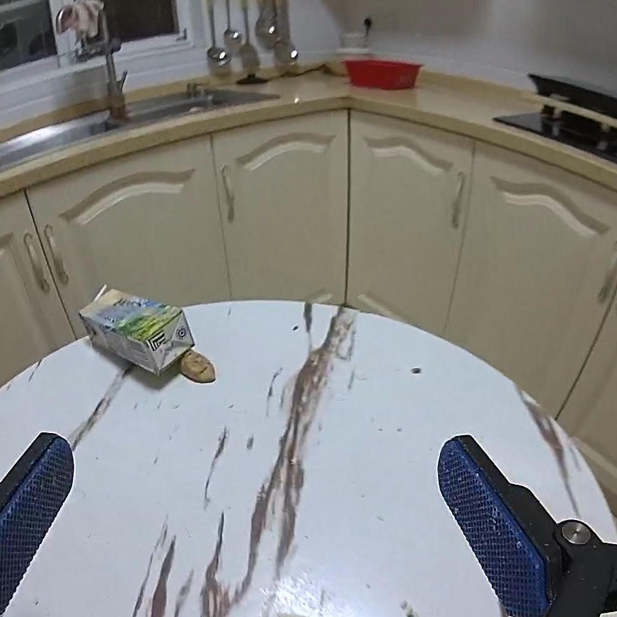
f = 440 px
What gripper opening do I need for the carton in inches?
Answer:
2.4
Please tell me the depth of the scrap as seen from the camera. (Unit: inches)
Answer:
15.1
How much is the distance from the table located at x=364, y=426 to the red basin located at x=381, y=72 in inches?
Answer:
48.8
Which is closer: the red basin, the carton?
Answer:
carton
